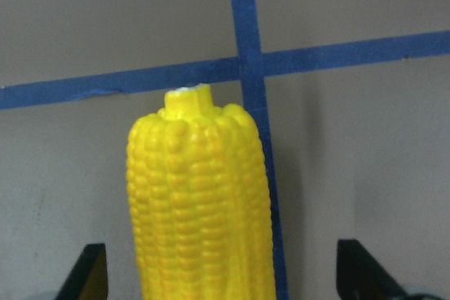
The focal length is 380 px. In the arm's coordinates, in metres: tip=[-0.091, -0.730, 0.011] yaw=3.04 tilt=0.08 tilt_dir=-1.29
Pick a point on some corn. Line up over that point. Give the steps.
Corn: pixel (199, 193)
Going straight down, the gripper lands at: (219, 250)
Gap right in the picture ≈ -0.007 m
Gap up in the picture ≈ 0.033 m
Picture right, in the arm's axes = (cos(yaw), sin(yaw)) = (cos(3.04), sin(3.04)) = (-0.995, 0.101)
Picture up, in the arm's axes = (-sin(yaw), cos(yaw)) = (-0.101, -0.995)
Move = gap right × picture right + gap up × picture up = -0.007 × (-0.995, 0.101) + 0.033 × (-0.101, -0.995) = (0.004, -0.034) m
New position = tip + move = (-0.091, -0.730) + (0.004, -0.034) = (-0.087, -0.764) m
Distance to move = √(0.004² + (-0.034)²) = 0.034 m
Lined up before moving (within 0.02 m)? 0.034 ≥ 0.02, so no
